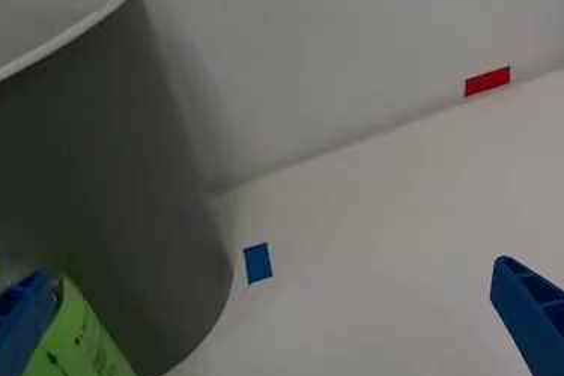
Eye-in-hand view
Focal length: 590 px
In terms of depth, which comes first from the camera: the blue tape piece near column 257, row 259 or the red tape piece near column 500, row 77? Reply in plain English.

The blue tape piece is nearer the lens.

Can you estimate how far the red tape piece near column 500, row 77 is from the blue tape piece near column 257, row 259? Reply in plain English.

It's about 28 cm.

